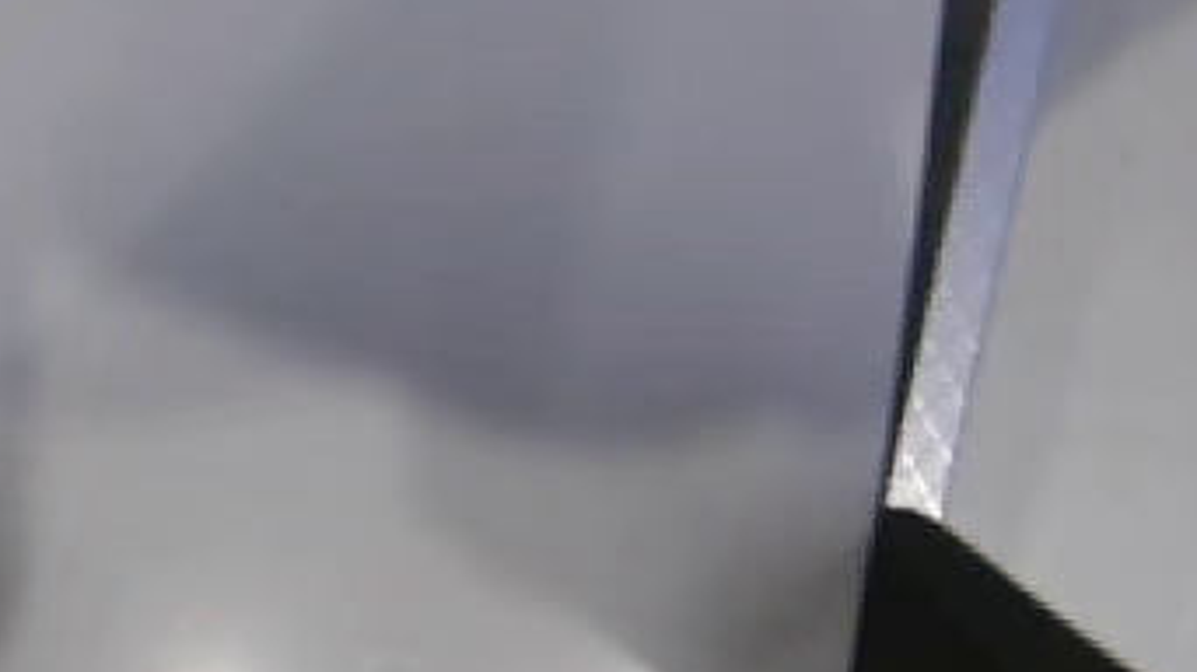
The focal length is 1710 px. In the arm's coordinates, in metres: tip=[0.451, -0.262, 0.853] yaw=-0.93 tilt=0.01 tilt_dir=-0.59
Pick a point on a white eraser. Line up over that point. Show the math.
White eraser: at (400, 285)
Going straight down, the gripper lands at: (355, 618)
Error right in the picture ≈ 0.003 m
Error up in the picture ≈ 0.029 m
Picture right, in the arm's axes = (cos(yaw), sin(yaw)) = (cos(-0.93), sin(-0.93)) = (0.598, -0.802)
Picture up, in the arm's axes = (-sin(yaw), cos(yaw)) = (0.802, 0.598)
Move = error right · picture right + error up · picture up = 0.003 · (0.598, -0.802) + 0.029 · (0.802, 0.598) = (0.025, 0.015) m
Goal = tip + move = (0.451, -0.262) + (0.025, 0.015) = (0.476, -0.247) m
Length of the move = √(0.025² + 0.015²) = 0.029 m
Lined up to begin with (within 0.02 m)? 0.029 ≥ 0.02, so no
